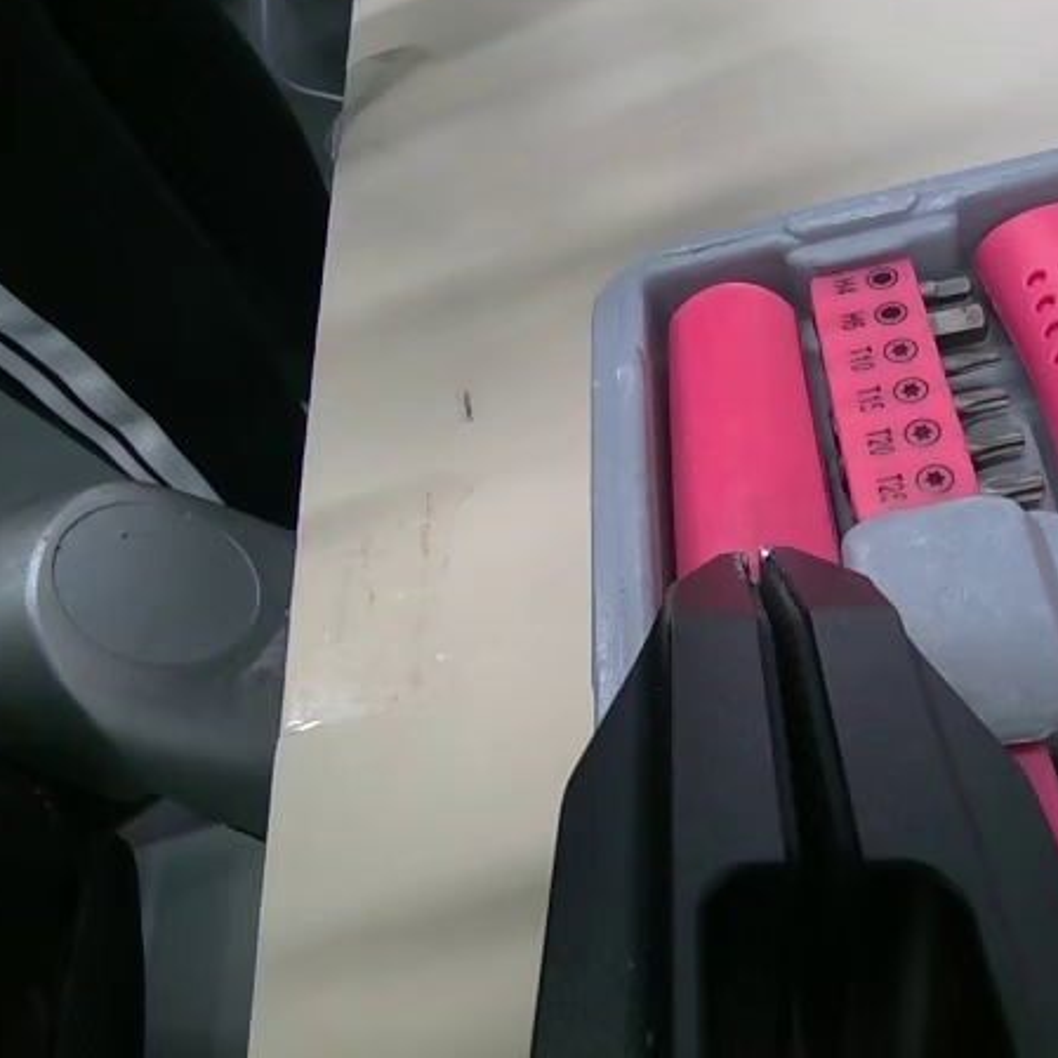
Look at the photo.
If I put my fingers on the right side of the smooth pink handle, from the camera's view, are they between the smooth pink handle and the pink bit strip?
yes
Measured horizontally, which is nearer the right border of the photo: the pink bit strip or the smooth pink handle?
the pink bit strip
